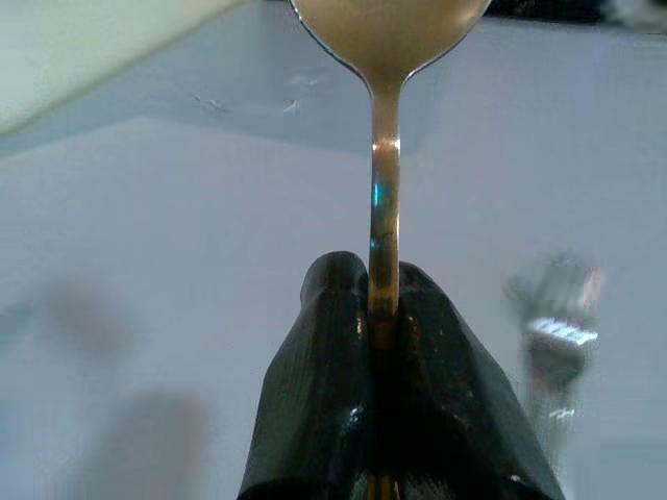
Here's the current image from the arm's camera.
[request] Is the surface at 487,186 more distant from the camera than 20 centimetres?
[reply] yes
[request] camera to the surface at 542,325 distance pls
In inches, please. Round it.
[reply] approx. 8 inches
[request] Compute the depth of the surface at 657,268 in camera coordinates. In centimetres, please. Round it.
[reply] approx. 23 centimetres
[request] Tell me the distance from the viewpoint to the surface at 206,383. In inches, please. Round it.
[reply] approx. 7 inches
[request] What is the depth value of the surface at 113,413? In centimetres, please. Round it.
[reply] approx. 17 centimetres
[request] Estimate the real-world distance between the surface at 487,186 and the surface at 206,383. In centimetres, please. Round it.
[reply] approx. 21 centimetres
